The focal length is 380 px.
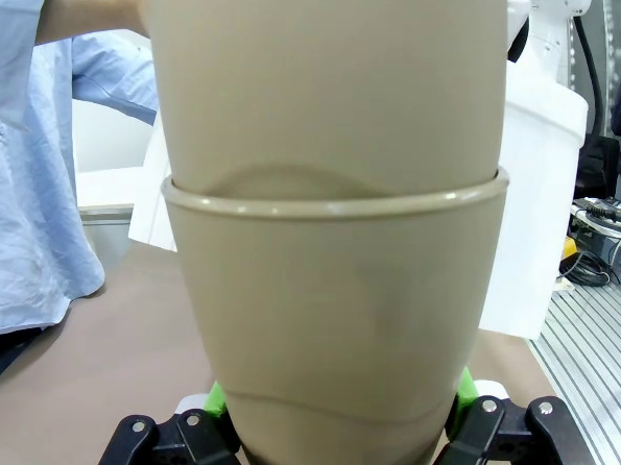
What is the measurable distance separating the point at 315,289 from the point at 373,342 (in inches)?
0.65

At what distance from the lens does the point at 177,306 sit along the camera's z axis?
0.482m

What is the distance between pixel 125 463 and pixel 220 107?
0.083m

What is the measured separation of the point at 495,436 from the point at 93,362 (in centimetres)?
41.7

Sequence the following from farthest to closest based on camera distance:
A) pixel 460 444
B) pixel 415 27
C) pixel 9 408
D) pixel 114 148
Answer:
pixel 114 148
pixel 9 408
pixel 460 444
pixel 415 27

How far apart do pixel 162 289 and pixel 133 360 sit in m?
0.162

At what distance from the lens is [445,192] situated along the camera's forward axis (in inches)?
2.45

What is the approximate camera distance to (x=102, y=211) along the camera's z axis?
1.045 m

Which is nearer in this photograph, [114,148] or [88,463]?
[88,463]

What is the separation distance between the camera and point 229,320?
0.074 metres

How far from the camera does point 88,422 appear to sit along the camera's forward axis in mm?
277

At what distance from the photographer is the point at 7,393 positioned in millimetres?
292

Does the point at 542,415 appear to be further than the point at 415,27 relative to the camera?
Yes

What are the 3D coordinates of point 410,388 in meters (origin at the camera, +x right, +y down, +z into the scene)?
(0.023, 0.035, 0.078)

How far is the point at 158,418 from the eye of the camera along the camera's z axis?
0.293 m

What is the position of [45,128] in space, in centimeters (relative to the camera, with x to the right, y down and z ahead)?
(-34.0, -13.6, 39.1)

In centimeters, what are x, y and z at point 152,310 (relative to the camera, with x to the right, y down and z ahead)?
(-21.0, 10.3, 46.9)

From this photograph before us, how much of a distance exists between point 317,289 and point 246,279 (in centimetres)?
1.3

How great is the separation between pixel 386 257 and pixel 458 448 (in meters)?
0.053

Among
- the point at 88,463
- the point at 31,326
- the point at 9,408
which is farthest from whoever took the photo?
the point at 31,326

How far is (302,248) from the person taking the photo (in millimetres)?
63

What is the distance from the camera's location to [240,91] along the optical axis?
5.7 cm

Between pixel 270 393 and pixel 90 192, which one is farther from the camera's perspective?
pixel 90 192
